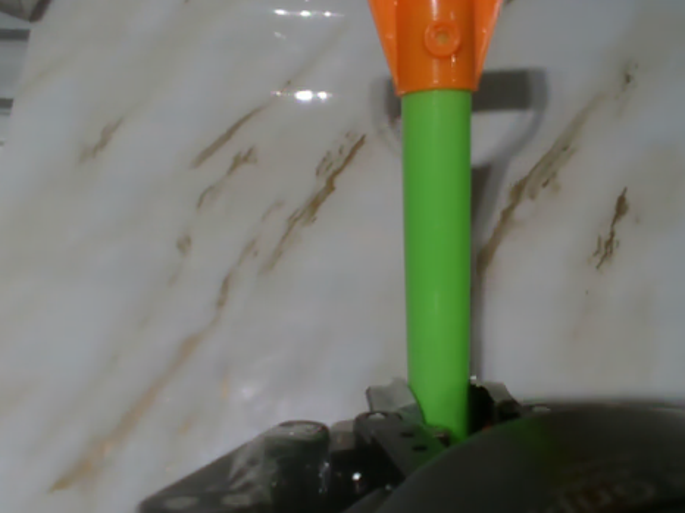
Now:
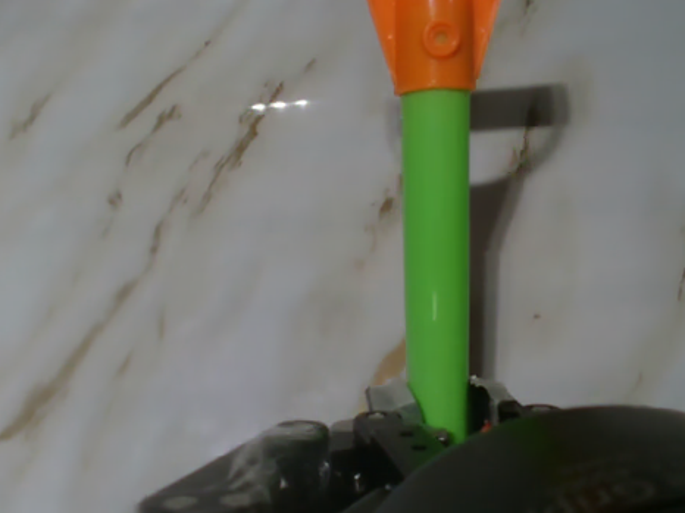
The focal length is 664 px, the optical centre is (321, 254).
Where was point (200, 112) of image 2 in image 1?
[277, 158]
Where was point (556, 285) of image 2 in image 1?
[630, 391]
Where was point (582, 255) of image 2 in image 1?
[660, 362]
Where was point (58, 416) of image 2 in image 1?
[116, 468]
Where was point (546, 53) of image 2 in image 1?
[642, 136]
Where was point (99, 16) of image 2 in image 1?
[176, 38]
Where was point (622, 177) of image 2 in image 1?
out of view
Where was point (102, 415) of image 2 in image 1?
[160, 472]
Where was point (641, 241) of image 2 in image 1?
out of view
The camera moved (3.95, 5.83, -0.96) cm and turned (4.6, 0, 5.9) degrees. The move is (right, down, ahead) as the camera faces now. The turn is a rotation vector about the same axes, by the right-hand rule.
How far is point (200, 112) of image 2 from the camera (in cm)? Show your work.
Same point in image 1: (277, 158)
Lens distortion: small
With the camera's turn undone = (277, 158) rotated by (-4.6, 0, -5.9) degrees = (271, 217)
Shift in y = 217 - 112 = 105 px
Pixels from centre = 217 - 254 = -37 px
Depth = (focal length * move down - pixels from centre * move ahead) / shift = (664 * 5.83 - (-37) * (-0.96)) / 105 = (3871.12 - 35.52) / 105 = 3835.6 / 105 = 36.5 cm
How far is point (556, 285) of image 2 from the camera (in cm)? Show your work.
Same point in image 1: (630, 391)
Lens distortion: small
With the camera's turn undone = (630, 391) rotated by (-4.6, 0, -5.9) degrees = (651, 414)
Shift in y = 414 - 285 = 129 px
Pixels from centre = 414 - 254 = 160 px
Depth = (focal length * move down - pixels from centre * move ahead) / shift = (664 * 5.83 - 160 * (-0.96)) / 129 = (3871.12 - (-153.6)) / 129 = 4024.72 / 129 = 31.2 cm
